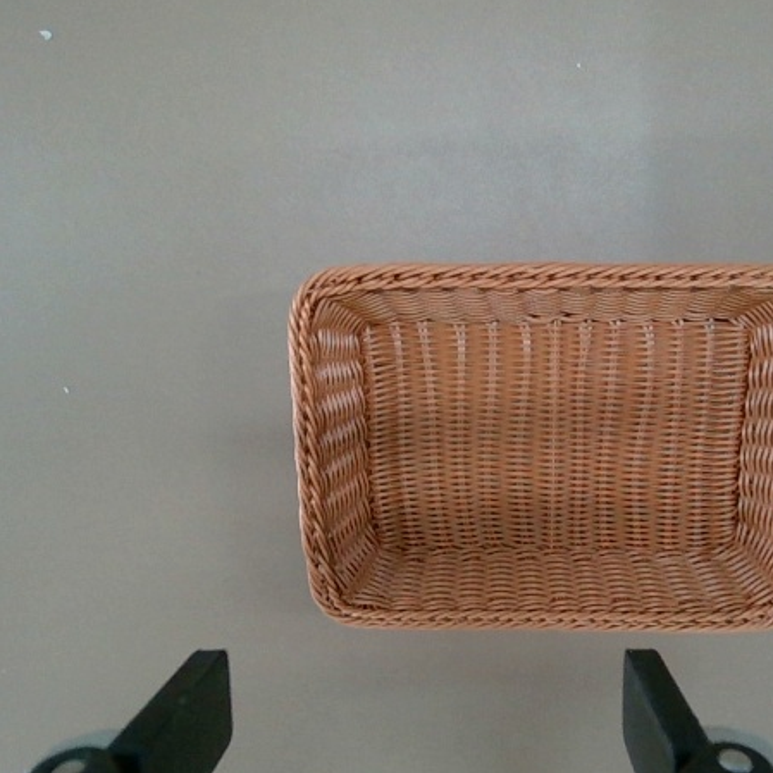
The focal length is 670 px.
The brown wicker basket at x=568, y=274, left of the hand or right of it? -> right
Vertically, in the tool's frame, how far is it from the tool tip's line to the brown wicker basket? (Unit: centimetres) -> up: 12.4
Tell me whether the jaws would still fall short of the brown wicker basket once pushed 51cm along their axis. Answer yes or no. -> no
